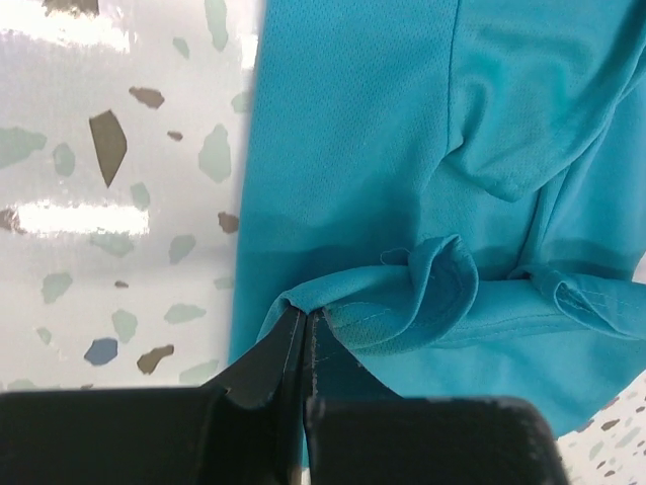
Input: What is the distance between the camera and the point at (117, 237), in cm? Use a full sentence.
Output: Relative to the camera, the point at (117, 237) sits at a depth of 15.7 cm.
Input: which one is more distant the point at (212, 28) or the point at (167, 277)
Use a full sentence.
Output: Comparing the point at (212, 28) with the point at (167, 277), the object at greater depth is the point at (167, 277).
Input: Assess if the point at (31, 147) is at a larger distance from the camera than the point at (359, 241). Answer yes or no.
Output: No.
